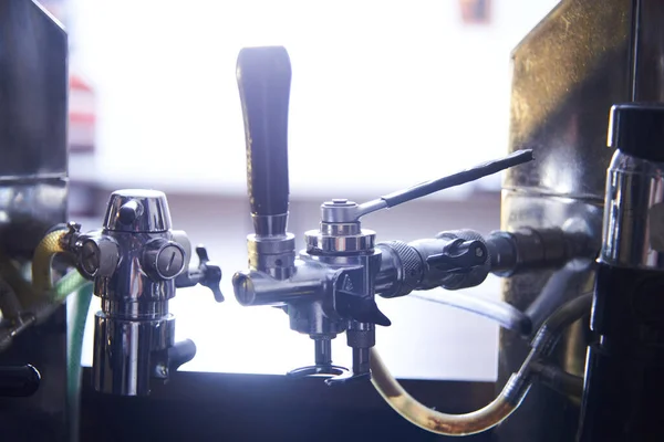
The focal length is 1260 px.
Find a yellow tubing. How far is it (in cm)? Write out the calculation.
Pixel: (431, 414)
Edge pixels: (373, 385), (496, 424)
Apparent span = √((496 − 373)² + (424 − 385)²) = 129 px
Physical span ≈ 8.6 cm
Distance = focal length × physical span / apparent span = 1260 × 8.6 / 129 = 84.0 cm
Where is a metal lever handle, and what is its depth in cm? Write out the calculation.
Pixel: (431, 187)
Edge pixels: (322, 220), (530, 154)
Apparent span = √((530 − 322)² + (220 − 154)²) = 218 px
Physical span ≈ 12.9 cm
Distance = focal length × physical span / apparent span = 1260 × 12.9 / 218 = 74.6 cm
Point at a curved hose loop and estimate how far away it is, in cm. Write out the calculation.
Pixel: (493, 408)
Edge pixels: (404, 417), (590, 304)
Apparent span = √((590 − 404)² + (417 − 304)²) = 218 px
Physical span ≈ 14.4 cm
Distance = focal length × physical span / apparent span = 1260 × 14.4 / 218 = 83.2 cm
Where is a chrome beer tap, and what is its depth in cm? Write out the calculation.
Pixel: (339, 235)
Edge pixels: (239, 56), (388, 322)
Apparent span = √((388 − 239)² + (322 − 56)²) = 305 px
Physical span ≈ 17.2 cm
Distance = focal length × physical span / apparent span = 1260 × 17.2 / 305 = 71.1 cm
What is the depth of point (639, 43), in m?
0.782
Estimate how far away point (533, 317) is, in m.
0.903
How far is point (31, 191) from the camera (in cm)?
86.3
